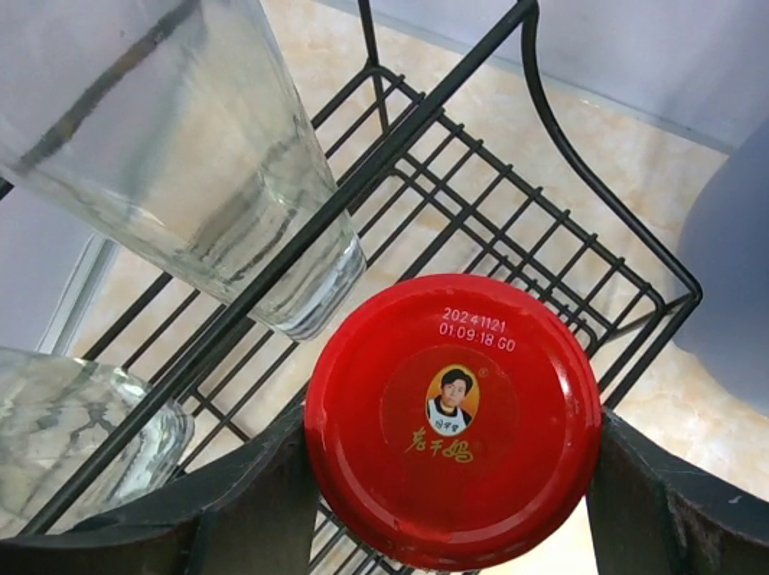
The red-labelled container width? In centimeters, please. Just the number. 6.5
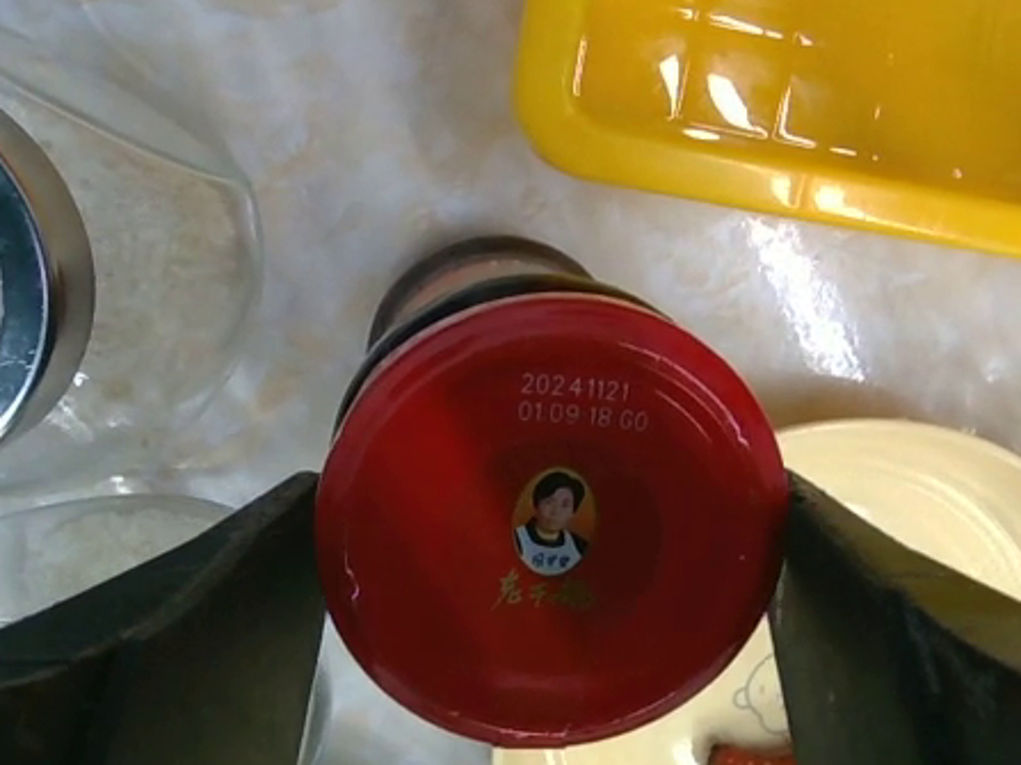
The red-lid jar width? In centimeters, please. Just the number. 6.4
